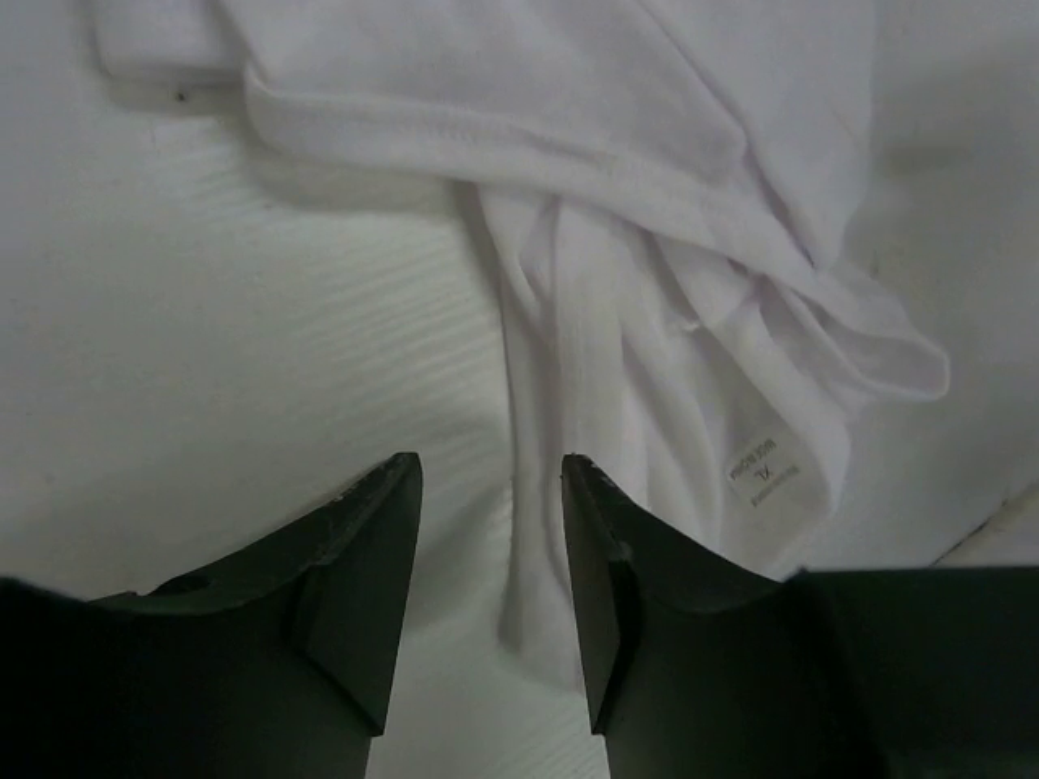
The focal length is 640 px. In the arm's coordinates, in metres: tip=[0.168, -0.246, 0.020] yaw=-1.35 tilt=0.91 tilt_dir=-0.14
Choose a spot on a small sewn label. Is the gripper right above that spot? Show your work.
Small sewn label: pixel (763, 471)
Spot straight below the gripper: (466, 460)
Offset right in the image: about 0.098 m
Offset up in the image: about -0.009 m
Image right, in the arm's axes = (cos(yaw), sin(yaw)) = (cos(-1.35), sin(-1.35)) = (0.219, -0.976)
Image up, in the arm's axes = (-sin(yaw), cos(yaw)) = (0.976, 0.219)
Move = offset right * image right + offset up * image up = 0.098 * (0.219, -0.976) + (-0.009) * (0.976, 0.219) = (0.013, -0.098) m
Target = tip + move = (0.168, -0.246) + (0.013, -0.098) = (0.181, -0.344) m
Distance to move = sqrt(0.013^2 + (-0.098)^2) = 0.099 m
Lined up (within 0.02 m)? 0.099 >= 0.02, so no
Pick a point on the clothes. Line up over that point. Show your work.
Clothes: pixel (682, 211)
Spot straight below the gripper: (466, 460)
Offset right in the image: about 0.052 m
Offset up in the image: about 0.064 m
Image right, in the arm's axes = (cos(yaw), sin(yaw)) = (cos(-1.35), sin(-1.35)) = (0.219, -0.976)
Image up, in the arm's axes = (-sin(yaw), cos(yaw)) = (0.976, 0.219)
Move = offset right * image right + offset up * image up = 0.052 * (0.219, -0.976) + 0.064 * (0.976, 0.219) = (0.074, -0.037) m
Target = tip + move = (0.168, -0.246) + (0.074, -0.037) = (0.242, -0.283) m
Distance to move = sqrt(0.074^2 + (-0.037)^2) = 0.083 m
Lined up to begin with (within 0.02 m)? 0.083 >= 0.02, so no
